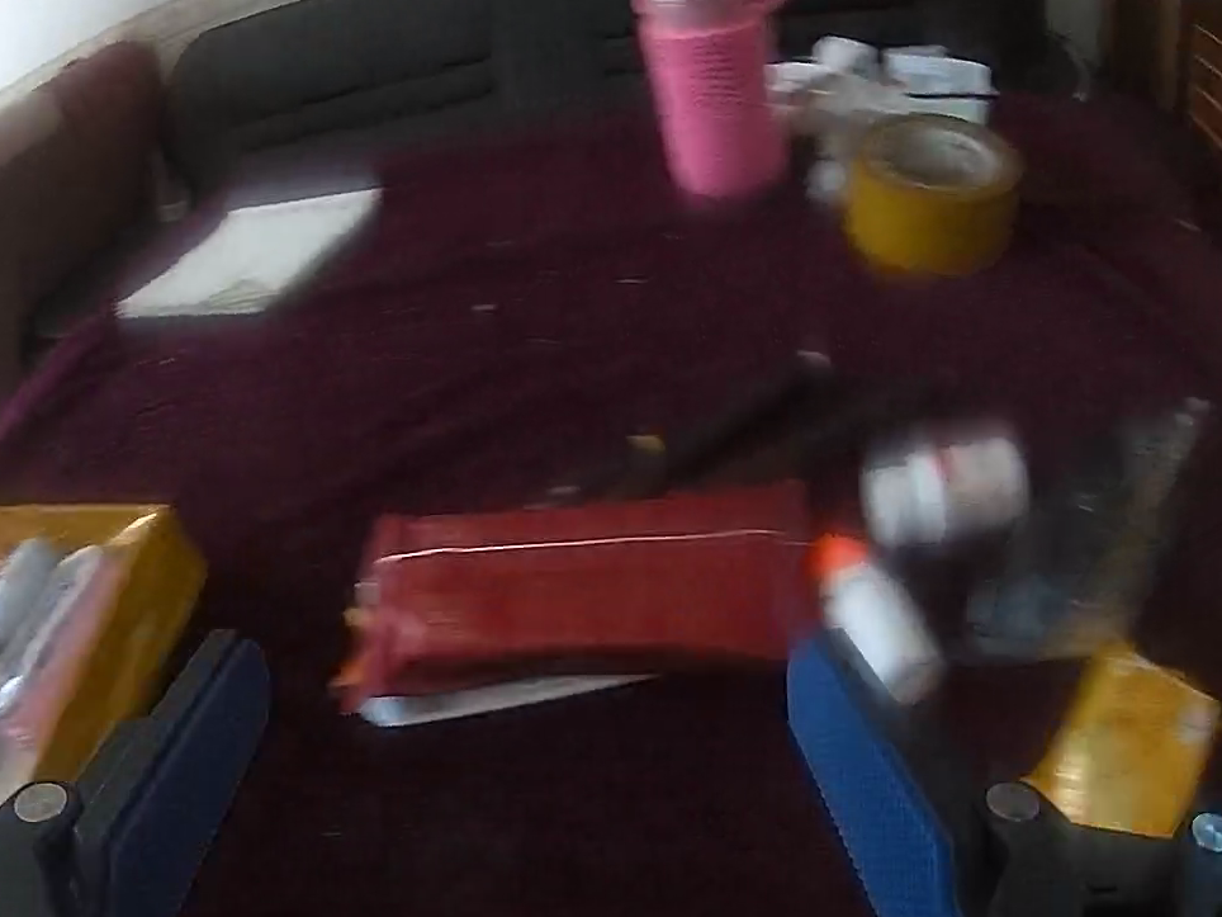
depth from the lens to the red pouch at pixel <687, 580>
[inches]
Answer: Maybe 9.8 in.
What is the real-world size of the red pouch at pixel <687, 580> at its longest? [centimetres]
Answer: I'd put the red pouch at pixel <687, 580> at 15.6 cm.
